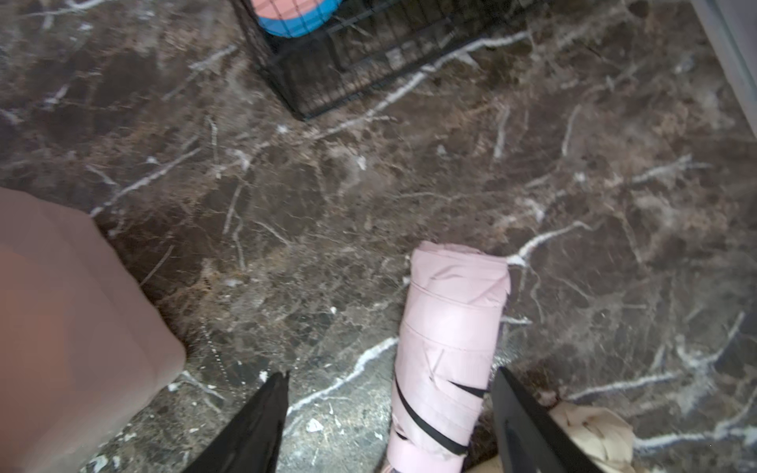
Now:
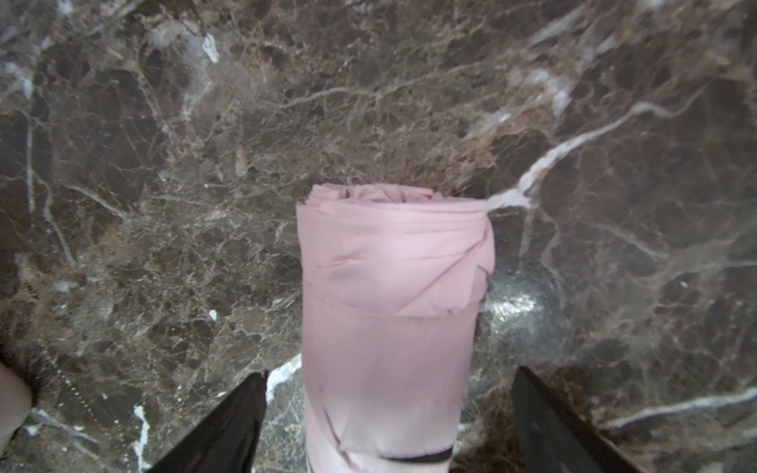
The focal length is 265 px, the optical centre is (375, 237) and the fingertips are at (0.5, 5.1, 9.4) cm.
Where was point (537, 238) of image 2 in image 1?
[528, 282]
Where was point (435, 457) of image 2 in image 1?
[477, 391]
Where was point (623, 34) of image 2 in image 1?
[567, 189]
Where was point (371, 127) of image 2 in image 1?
[444, 214]
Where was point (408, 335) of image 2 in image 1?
[474, 317]
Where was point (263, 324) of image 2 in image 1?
[365, 319]
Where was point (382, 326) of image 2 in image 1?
[463, 311]
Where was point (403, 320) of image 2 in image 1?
[472, 307]
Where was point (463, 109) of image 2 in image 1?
[492, 212]
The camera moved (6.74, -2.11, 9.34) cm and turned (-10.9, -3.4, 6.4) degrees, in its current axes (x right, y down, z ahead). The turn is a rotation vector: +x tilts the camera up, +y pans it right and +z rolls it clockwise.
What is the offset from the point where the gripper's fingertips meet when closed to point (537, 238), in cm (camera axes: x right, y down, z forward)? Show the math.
Match in image 1: (528, 282)
Lens distortion: small, but non-square pixels can throw off triangulation
Estimated depth ~ 11.4 cm
Right of the camera = (x - centre x) * depth / focal length = (537 - 375) * 11.4 / 265 = 7.0 cm
Down from the camera = (y - centre y) * depth / focal length = (238 - 237) * 11.4 / 265 = 0.0 cm
Offset = (right, down, depth) - fingertips = (7.0, 0.0, 11.4) - (0.5, 5.1, 9.4) = (6.5, -5.1, 2.0) cm
Between the fingers? no
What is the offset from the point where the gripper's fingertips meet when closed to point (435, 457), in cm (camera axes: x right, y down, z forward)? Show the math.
Match in image 1: (477, 391)
Lens distortion: small
Without the rotation = (477, 391) rotated by (10.9, 3.4, -6.4) degrees = (499, 321)
Shift in y = 321 - 457 = -136 px
Pixels from centre = 321 - 237 = 84 px
Depth = (focal length * move down - pixels from centre * move ahead) / shift = (265 * (-2.11) - 84 * 9.34) / (-136) = (-559.15 - 784.56) / (-136) = -1343.71 / (-136) = 9.9 cm
Right of the camera ~ 2.2 cm
Down from the camera ~ 7.6 cm
Offset = (right, down, depth) - fingertips = (2.2, 7.6, 9.9) - (0.5, 5.1, 9.4) = (1.7, 2.5, 0.5) cm
Between the fingers? no
